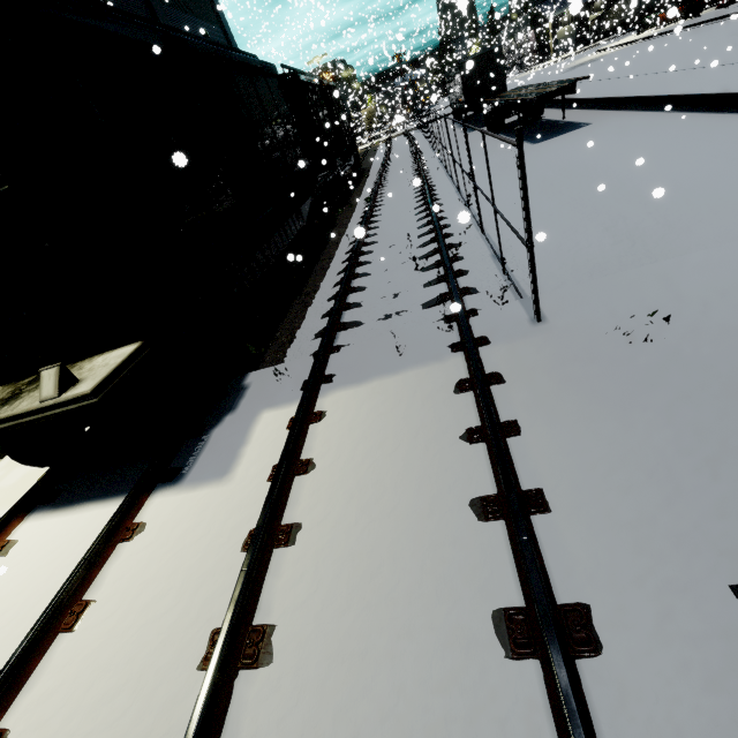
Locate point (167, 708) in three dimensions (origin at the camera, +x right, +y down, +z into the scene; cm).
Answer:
(-133, 225, 244)

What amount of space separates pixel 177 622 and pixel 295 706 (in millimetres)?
1287

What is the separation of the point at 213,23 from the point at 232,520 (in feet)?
89.4

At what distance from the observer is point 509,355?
13.6 ft

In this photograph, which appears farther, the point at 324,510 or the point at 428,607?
the point at 324,510

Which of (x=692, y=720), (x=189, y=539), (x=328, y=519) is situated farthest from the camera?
(x=189, y=539)

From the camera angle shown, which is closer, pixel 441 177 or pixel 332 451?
pixel 332 451

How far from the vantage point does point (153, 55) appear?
5.80m

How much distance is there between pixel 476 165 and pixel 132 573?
627 inches

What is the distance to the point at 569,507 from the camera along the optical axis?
8.50 ft

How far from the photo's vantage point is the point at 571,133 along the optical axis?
1446 centimetres

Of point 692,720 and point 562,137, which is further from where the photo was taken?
point 562,137

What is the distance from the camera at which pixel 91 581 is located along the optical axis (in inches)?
140

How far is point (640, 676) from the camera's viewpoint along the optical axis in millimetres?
1822

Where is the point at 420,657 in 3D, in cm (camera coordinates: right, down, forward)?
(31, 172, 219)

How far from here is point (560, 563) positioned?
2336 mm

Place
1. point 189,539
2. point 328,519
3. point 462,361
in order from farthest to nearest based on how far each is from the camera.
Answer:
point 462,361
point 189,539
point 328,519

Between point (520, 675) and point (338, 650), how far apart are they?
1.10m

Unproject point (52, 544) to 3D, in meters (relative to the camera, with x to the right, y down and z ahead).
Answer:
(-3.66, 2.03, 4.27)

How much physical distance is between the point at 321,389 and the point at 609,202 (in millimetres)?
7178

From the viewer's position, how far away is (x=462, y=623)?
2.26 metres

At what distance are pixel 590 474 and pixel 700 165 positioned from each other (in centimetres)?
887

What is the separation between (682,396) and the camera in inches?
117
